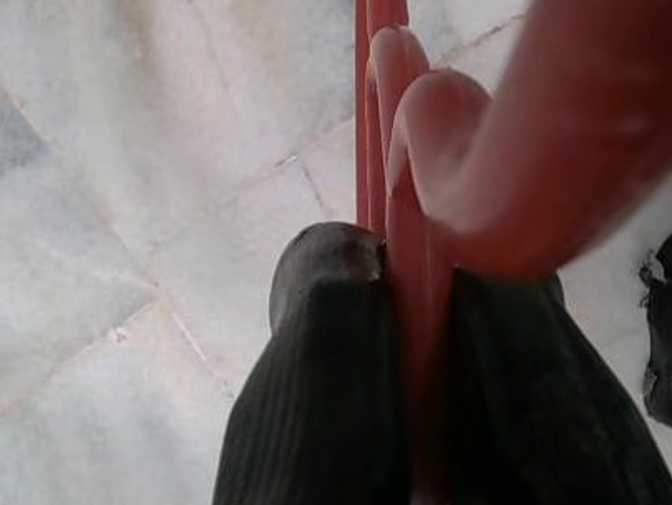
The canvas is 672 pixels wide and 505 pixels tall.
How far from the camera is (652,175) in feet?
0.295

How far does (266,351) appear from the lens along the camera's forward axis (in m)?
0.070

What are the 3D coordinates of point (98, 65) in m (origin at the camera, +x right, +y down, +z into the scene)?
(-0.228, -0.180, 0.648)

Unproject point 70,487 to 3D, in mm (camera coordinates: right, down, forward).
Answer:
(-285, 252, 755)

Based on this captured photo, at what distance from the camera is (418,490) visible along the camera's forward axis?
0.075 meters

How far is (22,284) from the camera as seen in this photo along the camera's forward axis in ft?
2.293

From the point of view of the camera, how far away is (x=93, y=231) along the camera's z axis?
68.1 cm

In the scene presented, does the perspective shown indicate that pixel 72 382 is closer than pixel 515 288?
No

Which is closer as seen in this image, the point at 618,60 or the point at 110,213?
the point at 618,60

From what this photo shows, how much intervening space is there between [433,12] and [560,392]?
24.03 inches

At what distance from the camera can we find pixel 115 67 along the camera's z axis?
64.7 cm

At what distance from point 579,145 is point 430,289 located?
28 mm

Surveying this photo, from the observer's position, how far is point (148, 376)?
0.710 metres

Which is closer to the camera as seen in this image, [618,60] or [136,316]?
[618,60]

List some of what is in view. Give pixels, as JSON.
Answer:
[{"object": "red hanger", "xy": [392, 140]}]

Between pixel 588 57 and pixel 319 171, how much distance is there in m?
0.576

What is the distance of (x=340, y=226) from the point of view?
0.093 meters

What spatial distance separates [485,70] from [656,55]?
576 mm
